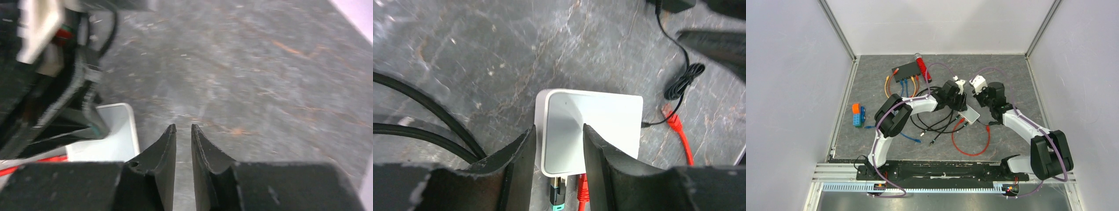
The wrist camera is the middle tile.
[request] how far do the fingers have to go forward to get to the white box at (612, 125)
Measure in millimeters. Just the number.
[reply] 14
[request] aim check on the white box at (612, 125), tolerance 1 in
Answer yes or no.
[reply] No.
